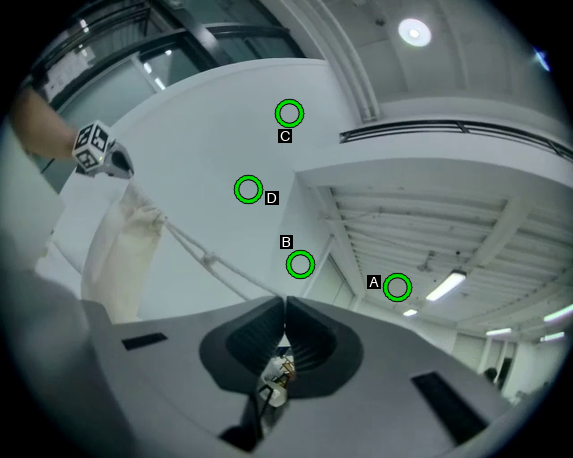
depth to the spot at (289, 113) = 44.2 inches
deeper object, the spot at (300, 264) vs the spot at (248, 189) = The spot at (300, 264)
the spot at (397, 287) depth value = 105.6 inches
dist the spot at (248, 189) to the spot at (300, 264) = 41.8 inches
